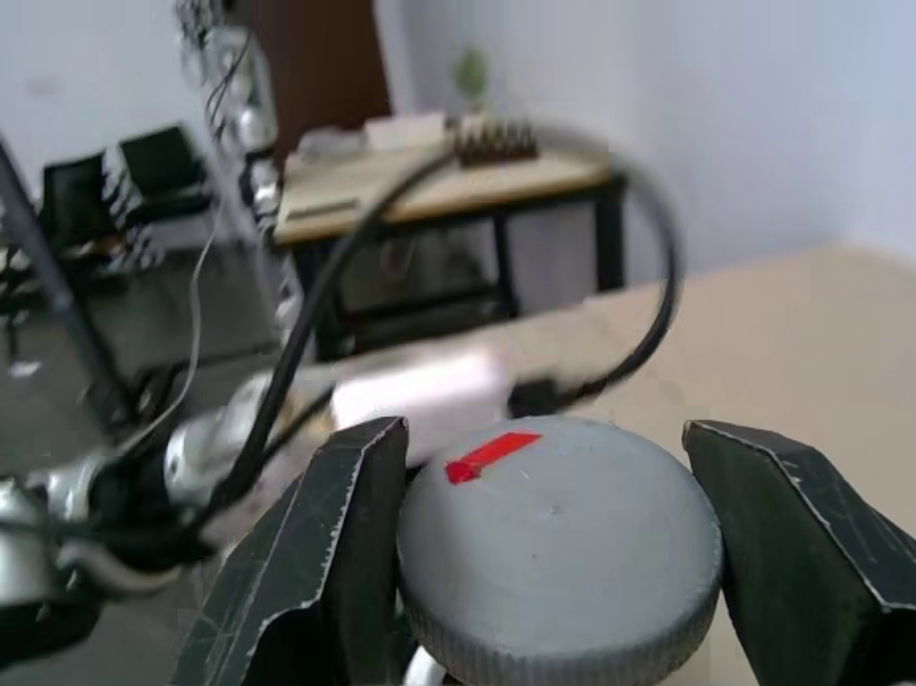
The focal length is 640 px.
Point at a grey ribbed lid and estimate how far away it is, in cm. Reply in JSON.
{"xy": [561, 571], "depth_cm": 7.9}
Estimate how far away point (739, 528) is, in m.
0.084
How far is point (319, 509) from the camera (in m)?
0.070
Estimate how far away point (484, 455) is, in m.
0.097
